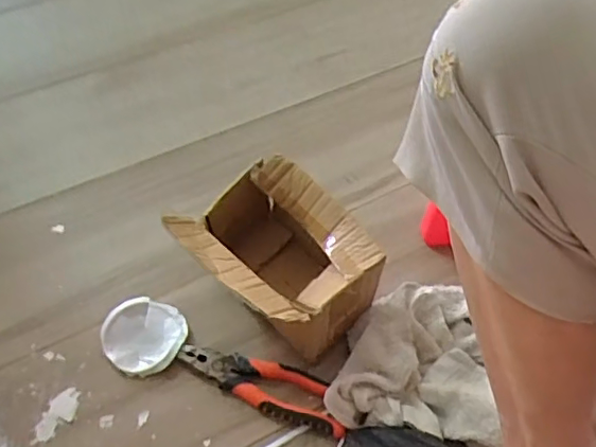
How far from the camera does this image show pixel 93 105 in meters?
0.854

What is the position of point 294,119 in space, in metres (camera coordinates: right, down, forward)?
(-0.005, -0.146, 0.858)

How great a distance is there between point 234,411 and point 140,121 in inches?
17.19

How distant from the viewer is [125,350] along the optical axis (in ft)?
2.144

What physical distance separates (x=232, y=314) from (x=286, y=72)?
1.441 feet

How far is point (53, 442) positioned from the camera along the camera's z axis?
60.6cm

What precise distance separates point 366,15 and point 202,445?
0.757m

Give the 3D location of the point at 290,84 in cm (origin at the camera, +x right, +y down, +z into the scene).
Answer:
(-1.2, -21.8, 95.8)

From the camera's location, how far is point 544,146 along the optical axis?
31.5 cm

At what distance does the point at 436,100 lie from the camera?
353mm

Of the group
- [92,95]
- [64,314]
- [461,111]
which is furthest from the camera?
[92,95]

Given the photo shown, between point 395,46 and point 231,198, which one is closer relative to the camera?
point 231,198

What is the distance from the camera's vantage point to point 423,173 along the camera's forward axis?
40.7 cm

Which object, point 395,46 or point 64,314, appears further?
point 395,46

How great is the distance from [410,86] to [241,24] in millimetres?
302

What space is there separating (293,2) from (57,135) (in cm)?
47.2

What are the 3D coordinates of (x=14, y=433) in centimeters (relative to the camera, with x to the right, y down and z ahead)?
(-28.0, 20.8, 60.4)

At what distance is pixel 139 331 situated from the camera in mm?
667

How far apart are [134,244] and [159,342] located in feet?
0.449

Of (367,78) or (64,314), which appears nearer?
(64,314)

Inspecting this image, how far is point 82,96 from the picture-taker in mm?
856

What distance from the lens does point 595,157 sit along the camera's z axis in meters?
0.311

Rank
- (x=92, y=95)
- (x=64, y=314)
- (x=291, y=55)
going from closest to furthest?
(x=64, y=314), (x=92, y=95), (x=291, y=55)
